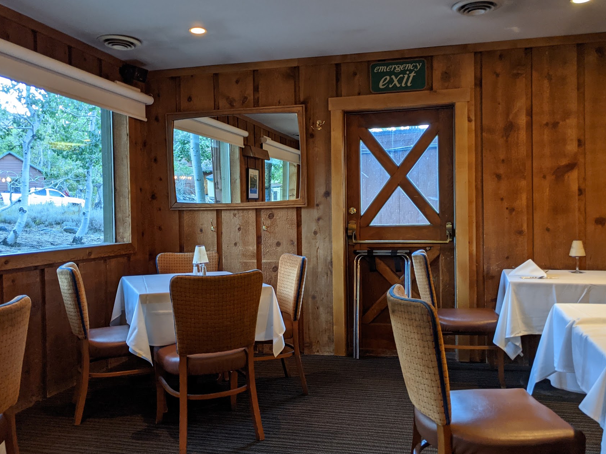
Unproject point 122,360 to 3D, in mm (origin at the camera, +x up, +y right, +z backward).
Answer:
(-1124, -1526, -4192)

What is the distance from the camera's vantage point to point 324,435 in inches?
109

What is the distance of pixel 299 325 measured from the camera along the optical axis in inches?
173

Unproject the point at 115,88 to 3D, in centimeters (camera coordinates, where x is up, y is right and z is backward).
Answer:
(110, -150, -394)

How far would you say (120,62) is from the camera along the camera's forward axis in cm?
425

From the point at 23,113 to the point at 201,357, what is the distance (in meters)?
2.14

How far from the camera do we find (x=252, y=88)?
4429 mm

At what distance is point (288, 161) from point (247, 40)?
105 centimetres

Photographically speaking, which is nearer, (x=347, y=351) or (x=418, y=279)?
(x=418, y=279)

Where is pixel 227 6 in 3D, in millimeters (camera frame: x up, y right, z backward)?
(1424, -492, -3209)

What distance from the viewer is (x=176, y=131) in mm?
4512

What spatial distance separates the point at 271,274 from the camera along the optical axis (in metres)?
4.49

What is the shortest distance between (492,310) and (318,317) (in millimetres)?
1422

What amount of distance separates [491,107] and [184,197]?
2733mm

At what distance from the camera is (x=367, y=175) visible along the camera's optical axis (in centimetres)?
437

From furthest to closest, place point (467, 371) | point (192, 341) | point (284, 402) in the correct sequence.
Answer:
1. point (467, 371)
2. point (284, 402)
3. point (192, 341)

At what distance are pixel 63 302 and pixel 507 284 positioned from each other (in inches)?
121

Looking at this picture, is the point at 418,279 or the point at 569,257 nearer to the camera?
the point at 418,279

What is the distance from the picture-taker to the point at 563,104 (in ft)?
12.9

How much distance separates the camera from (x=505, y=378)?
12.2ft

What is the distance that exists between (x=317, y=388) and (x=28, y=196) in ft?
7.87

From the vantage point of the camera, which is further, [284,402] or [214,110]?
[214,110]

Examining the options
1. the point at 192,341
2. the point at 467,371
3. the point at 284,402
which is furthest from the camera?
the point at 467,371
